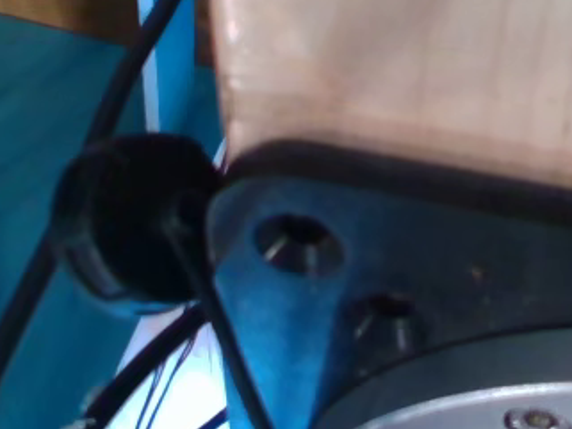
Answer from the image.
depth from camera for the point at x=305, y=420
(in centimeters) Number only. 15.5
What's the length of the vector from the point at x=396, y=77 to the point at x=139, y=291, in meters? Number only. 0.047
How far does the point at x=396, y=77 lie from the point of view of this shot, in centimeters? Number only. 11.8
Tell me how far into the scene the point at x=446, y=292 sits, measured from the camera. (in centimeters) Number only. 13.2
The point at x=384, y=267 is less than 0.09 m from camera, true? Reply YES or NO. NO
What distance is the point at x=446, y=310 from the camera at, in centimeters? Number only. 13.5
